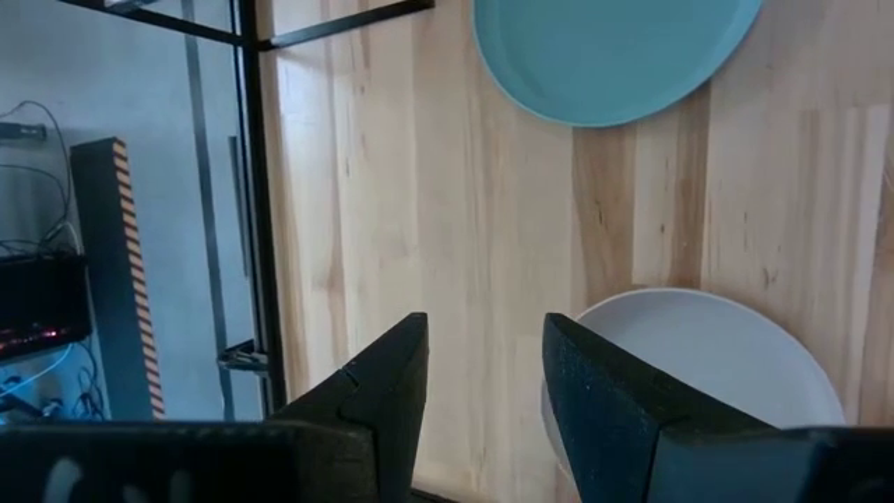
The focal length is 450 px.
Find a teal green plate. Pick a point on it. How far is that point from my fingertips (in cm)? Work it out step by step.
Where the fingertips would meet: pixel (492, 334), depth ~ 11.0 cm
Teal green plate: pixel (594, 62), depth ~ 31.6 cm
Forward = object depth - fingertip depth = 31.6 - 11.0 = 20.6 cm
Right of the fingertips ~ 9.1 cm
Down from the fingertips ~ -15.5 cm
Straight-line distance = sqrt(forward**2 + right**2 + down**2) = sqrt(20.6**2 + 9.1**2 + (-15.5)**2) = 27.3 cm
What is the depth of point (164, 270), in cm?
207.1
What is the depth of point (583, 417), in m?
0.082
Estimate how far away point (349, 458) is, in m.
0.047
